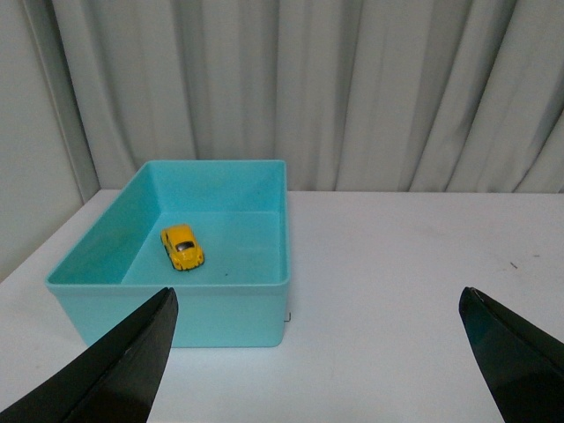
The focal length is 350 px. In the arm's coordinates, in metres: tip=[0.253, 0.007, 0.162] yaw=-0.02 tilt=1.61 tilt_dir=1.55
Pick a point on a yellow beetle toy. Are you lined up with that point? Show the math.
Yellow beetle toy: at (181, 246)
Where the gripper would land if lowered straight down: below the picture
Offset right in the picture ≈ -0.141 m
Offset up in the picture ≈ 0.332 m
Picture right, in the arm's axes = (cos(yaw), sin(yaw)) = (cos(-0.02), sin(-0.02)) = (1.000, -0.020)
Picture up, in the arm's axes = (-sin(yaw), cos(yaw)) = (0.020, 1.000)
Move = offset right × picture right + offset up × picture up = -0.141 × (1.000, -0.020) + 0.332 × (0.020, 1.000) = (-0.134, 0.335) m
Target = tip + move = (0.253, 0.007) + (-0.134, 0.335) = (0.119, 0.342) m
Length of the move = √((-0.134)² + 0.335²) = 0.361 m
Lined up (within 0.02 m)? 0.361 ≥ 0.02, so no
